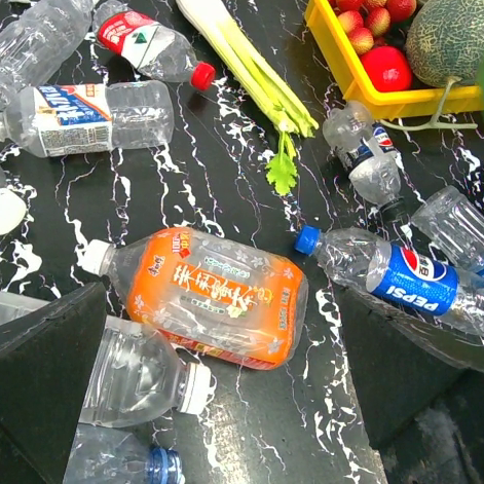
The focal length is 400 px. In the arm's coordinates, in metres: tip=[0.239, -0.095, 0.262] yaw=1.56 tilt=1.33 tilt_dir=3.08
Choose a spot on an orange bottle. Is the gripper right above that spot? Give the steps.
Orange bottle: at (209, 294)
Where the gripper would land: (172, 369)
Offset right in the picture ≈ 0.025 m
Offset up in the picture ≈ 0.060 m
Picture right, in the arm's axes = (cos(yaw), sin(yaw)) = (cos(1.56), sin(1.56)) = (0.011, 1.000)
Picture up, in the arm's axes = (-sin(yaw), cos(yaw)) = (-1.000, 0.011)
Move = offset right × picture right + offset up × picture up = 0.025 × (0.011, 1.000) + 0.060 × (-1.000, 0.011) = (-0.060, 0.026) m
Target = tip + move = (0.239, -0.095) + (-0.060, 0.026) = (0.179, -0.069) m
Distance to move = √((-0.060)² + 0.026²) = 0.065 m
Lined up (within 0.02 m)? 0.065 ≥ 0.02, so no
